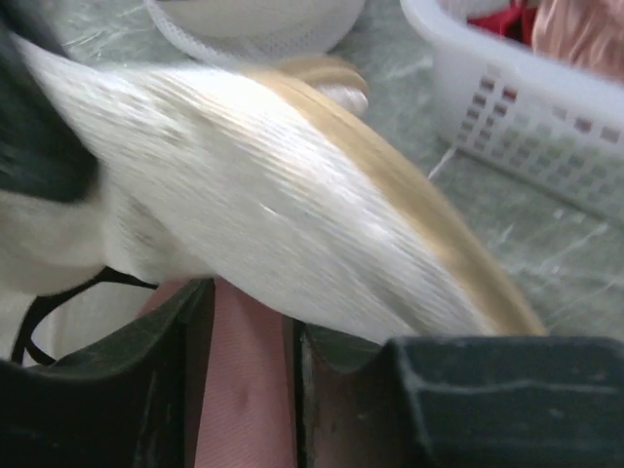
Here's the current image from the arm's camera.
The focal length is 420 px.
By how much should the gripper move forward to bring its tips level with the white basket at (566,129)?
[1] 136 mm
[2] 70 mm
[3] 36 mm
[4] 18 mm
2
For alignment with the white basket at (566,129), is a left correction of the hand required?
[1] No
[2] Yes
1
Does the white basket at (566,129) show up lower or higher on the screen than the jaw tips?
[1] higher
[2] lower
1
